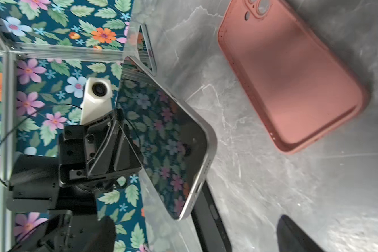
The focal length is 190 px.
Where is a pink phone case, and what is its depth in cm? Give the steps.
Position in the image: (289, 69)
Endpoints: (243, 88), (314, 33)
Size in the image = √((314 - 243)² + (88 - 33)²) = 90 px
Physical size ≈ 7.5 cm
Depth = focal length · physical size / size in the image = 190 · 7.5 / 90 = 15.8 cm
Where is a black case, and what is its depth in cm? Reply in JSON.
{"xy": [209, 225], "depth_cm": 28.8}
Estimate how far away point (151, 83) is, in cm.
15.4
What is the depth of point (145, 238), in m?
0.737
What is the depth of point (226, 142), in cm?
23.9
